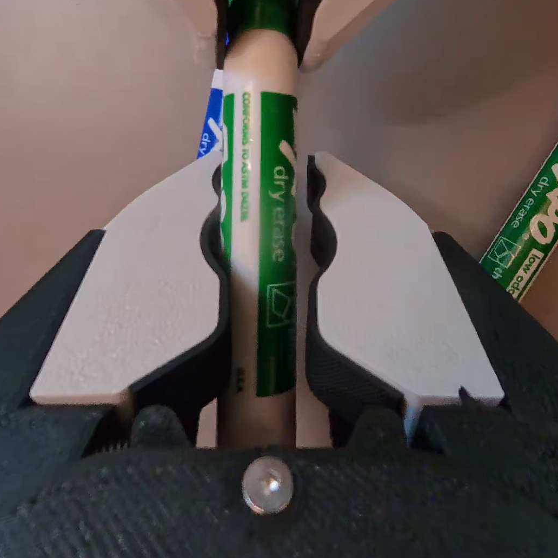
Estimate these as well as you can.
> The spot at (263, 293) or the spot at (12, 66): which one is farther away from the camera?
The spot at (12, 66)
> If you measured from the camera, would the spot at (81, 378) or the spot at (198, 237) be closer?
The spot at (81, 378)
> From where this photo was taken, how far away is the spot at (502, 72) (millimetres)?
Approx. 148 millimetres
